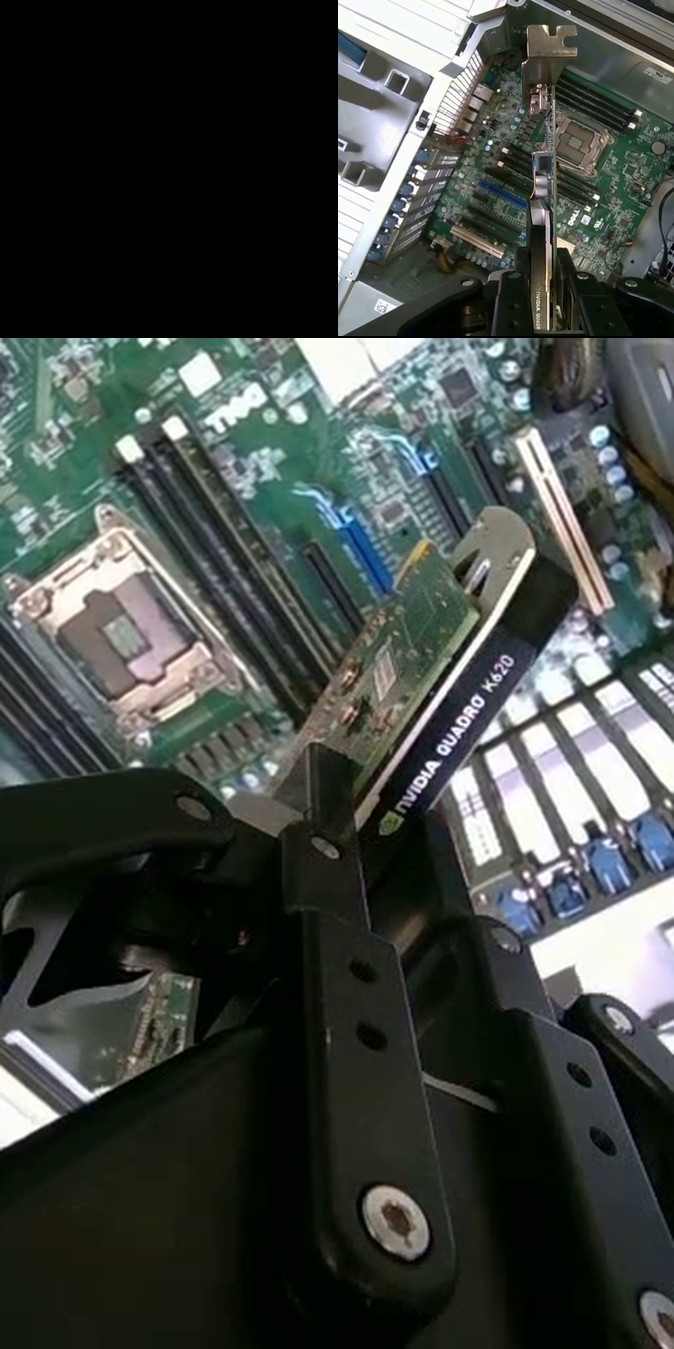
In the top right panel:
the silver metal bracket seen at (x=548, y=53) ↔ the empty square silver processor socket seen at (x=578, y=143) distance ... 27.7 centimeters.
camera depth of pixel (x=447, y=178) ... 41.3 centimeters.
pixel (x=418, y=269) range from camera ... 35.3 centimeters.
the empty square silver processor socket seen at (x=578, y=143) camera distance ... 40.3 centimeters.
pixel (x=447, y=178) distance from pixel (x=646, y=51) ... 29.9 centimeters.
